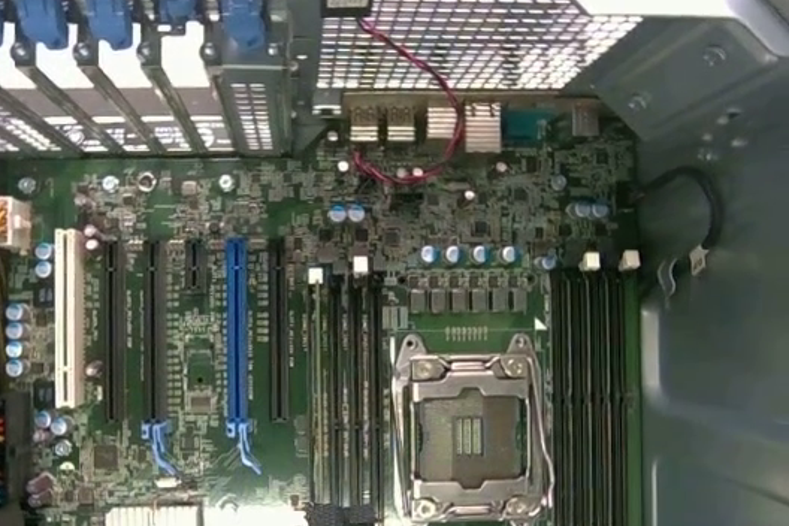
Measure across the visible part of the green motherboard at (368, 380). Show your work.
Actual span ≈ 30.8 cm
Opposite edges: (31, 389), (637, 374)
Apparent span = √((637 - 31)² + (389 - 374)²) = 606 px
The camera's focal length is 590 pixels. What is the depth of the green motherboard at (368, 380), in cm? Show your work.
Depth = focal length × actual span / apparent span = 590 × 30.8 / 606 = 30.0 cm
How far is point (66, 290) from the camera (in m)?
0.284
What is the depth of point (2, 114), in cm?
23.4
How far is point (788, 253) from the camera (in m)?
0.214
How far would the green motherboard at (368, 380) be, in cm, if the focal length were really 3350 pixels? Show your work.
Depth = focal length × actual span / apparent span = 3350 × 30.8 / 606 = 170.3 cm
